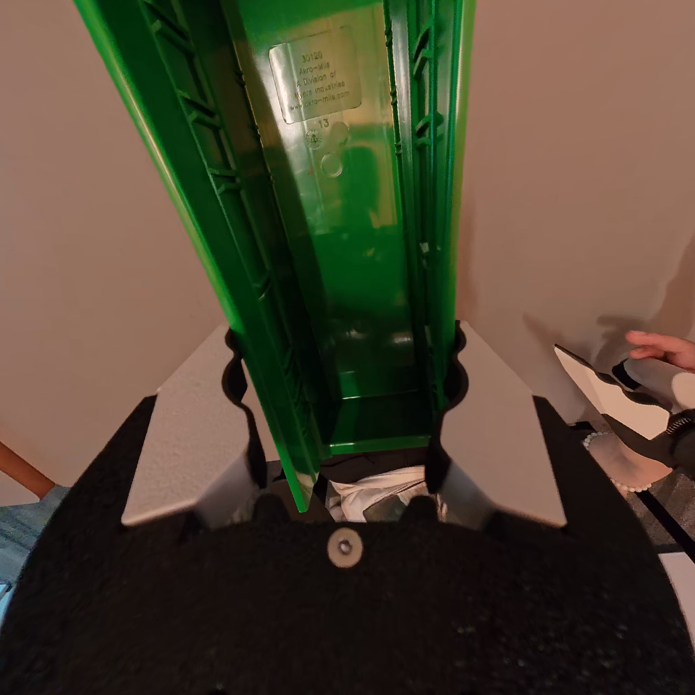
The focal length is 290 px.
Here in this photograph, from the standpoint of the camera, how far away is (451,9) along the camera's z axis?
81 millimetres

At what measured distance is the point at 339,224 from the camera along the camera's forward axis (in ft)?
0.556

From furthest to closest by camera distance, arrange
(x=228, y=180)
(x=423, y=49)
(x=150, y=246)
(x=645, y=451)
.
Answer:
(x=150, y=246) → (x=645, y=451) → (x=228, y=180) → (x=423, y=49)

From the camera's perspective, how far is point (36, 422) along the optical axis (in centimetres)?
44.9

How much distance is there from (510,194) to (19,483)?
0.840 m

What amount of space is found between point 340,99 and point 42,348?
465mm

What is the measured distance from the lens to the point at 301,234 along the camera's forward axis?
0.572 ft

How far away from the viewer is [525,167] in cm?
25.0

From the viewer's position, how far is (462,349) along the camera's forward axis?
10.8 centimetres

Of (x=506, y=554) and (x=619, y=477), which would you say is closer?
(x=506, y=554)

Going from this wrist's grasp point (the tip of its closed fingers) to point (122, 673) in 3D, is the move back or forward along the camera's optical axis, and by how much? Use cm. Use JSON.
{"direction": "back", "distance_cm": 11.5}

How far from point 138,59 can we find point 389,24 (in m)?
0.107

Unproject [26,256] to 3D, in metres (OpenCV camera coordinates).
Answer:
(-0.338, -0.096, 0.308)

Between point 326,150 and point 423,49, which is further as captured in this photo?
point 326,150

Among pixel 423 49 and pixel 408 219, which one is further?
pixel 408 219

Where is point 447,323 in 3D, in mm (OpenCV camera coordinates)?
(41, -10, 119)

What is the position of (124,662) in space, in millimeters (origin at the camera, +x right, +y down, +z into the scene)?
(-29, 42, 38)

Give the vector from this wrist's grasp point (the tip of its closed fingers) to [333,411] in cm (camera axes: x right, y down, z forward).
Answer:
(-1.1, 6.4, 7.5)

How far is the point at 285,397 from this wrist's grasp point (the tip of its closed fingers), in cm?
5.3

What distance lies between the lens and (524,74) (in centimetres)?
21.9

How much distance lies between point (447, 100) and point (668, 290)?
369mm

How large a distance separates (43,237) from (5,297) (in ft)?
0.349

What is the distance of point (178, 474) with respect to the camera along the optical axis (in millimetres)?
65

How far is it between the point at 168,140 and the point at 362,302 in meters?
0.124

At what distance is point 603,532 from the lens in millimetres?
56

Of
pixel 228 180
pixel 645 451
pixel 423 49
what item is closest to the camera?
pixel 423 49

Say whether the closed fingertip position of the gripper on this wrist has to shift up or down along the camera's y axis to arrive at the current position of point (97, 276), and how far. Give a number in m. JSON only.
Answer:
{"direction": "up", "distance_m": 0.063}
